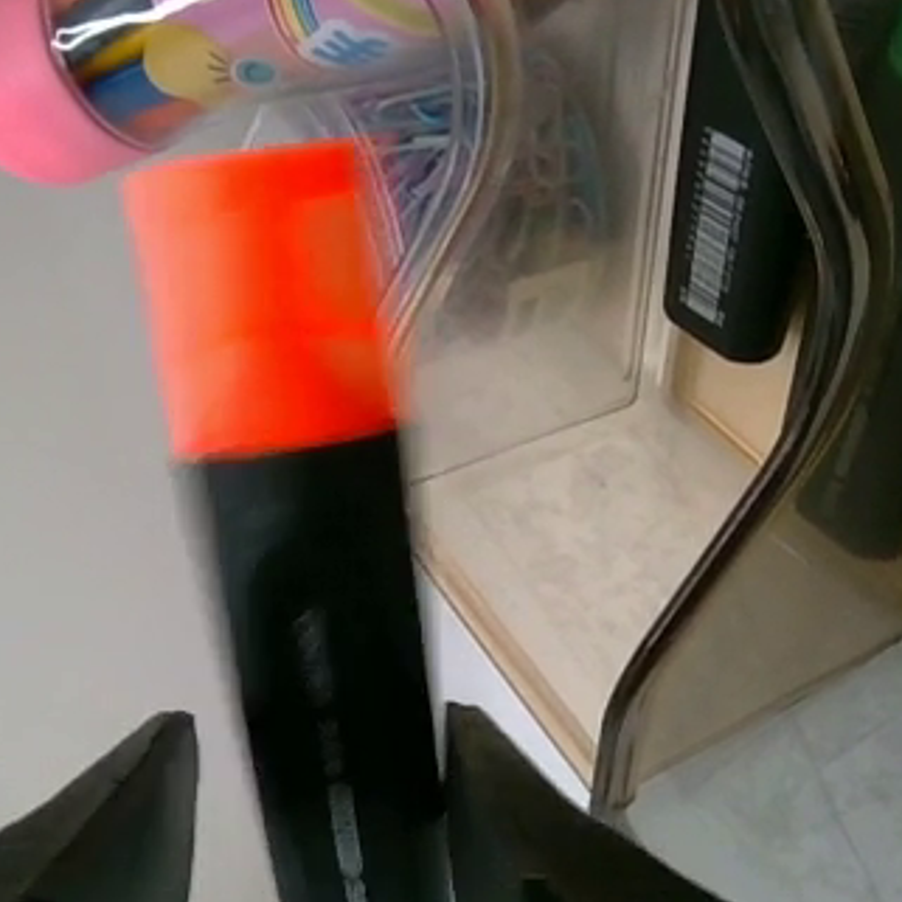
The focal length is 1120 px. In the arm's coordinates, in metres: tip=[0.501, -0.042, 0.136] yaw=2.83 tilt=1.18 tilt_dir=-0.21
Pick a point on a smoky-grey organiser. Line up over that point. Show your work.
Smoky-grey organiser: pixel (776, 605)
Spot straight below the gripper: (842, 529)
Offset right in the image: about 0.004 m
Offset up in the image: about -0.008 m
Image right, in the arm's axes = (cos(yaw), sin(yaw)) = (cos(2.83), sin(2.83)) = (-0.952, 0.307)
Image up, in the arm's axes = (-sin(yaw), cos(yaw)) = (-0.307, -0.952)
Move = offset right * image right + offset up * image up = 0.004 * (-0.952, 0.307) + (-0.008) * (-0.307, -0.952) = (-0.001, 0.009) m
Goal = tip + move = (0.501, -0.042) + (-0.001, 0.009) = (0.500, -0.033) m
Length of the move = sqrt((-0.001)^2 + 0.009^2) = 0.009 m
Lined up already (within 0.02 m)? 0.009 < 0.02, so yes
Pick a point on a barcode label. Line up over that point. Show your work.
Barcode label: pixel (734, 212)
Spot straight below the gripper: (842, 529)
Offset right in the image: about -0.041 m
Offset up in the image: about 0.029 m
Image right, in the arm's axes = (cos(yaw), sin(yaw)) = (cos(2.83), sin(2.83)) = (-0.952, 0.307)
Image up, in the arm's axes = (-sin(yaw), cos(yaw)) = (-0.307, -0.952)
Move = offset right * image right + offset up * image up = -0.041 * (-0.952, 0.307) + 0.029 * (-0.307, -0.952) = (0.030, -0.040) m
Goal = tip + move = (0.501, -0.042) + (0.030, -0.040) = (0.531, -0.082) m
Length of the move = sqrt(0.030^2 + (-0.040)^2) = 0.050 m
Lined up already (within 0.02 m)? 0.050 >= 0.02, so no
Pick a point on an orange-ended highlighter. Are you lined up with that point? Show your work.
Orange-ended highlighter: pixel (307, 661)
Spot straight below the gripper: (842, 529)
Offset right in the image: about 0.005 m (measured in the arm's xy plane; from this camera angle, the point appears left of the landing spot)
Offset up in the image: about 0.027 m (measured in the arm's xy plane; from this camera angle, the point appears below the landing spot)
Image right, in the arm's axes = (cos(yaw), sin(yaw)) = (cos(2.83), sin(2.83)) = (-0.952, 0.307)
Image up, in the arm's axes = (-sin(yaw), cos(yaw)) = (-0.307, -0.952)
Move = offset right * image right + offset up * image up = 0.005 * (-0.952, 0.307) + 0.027 * (-0.307, -0.952) = (-0.013, -0.024) m
Goal = tip + move = (0.501, -0.042) + (-0.013, -0.024) = (0.488, -0.066) m
Length of the move = sqrt((-0.013)^2 + (-0.024)^2) = 0.027 m
Lined up (within 0.02 m)? 0.027 >= 0.02, so no
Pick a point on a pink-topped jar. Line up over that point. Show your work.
Pink-topped jar: pixel (214, 15)
Spot straight below the gripper: (842, 529)
Offset right in the image: about -0.112 m
Offset up in the image: about 0.035 m
Image right, in the arm's axes = (cos(yaw), sin(yaw)) = (cos(2.83), sin(2.83)) = (-0.952, 0.307)
Image up, in the arm's axes = (-sin(yaw), cos(yaw)) = (-0.307, -0.952)
Move = offset right * image right + offset up * image up = -0.112 * (-0.952, 0.307) + 0.035 * (-0.307, -0.952) = (0.096, -0.068) m
Goal = tip + move = (0.501, -0.042) + (0.096, -0.068) = (0.597, -0.110) m
Length of the move = sqrt(0.096^2 + (-0.068)^2) = 0.118 m
Lined up already (within 0.02 m)? 0.118 >= 0.02, so no
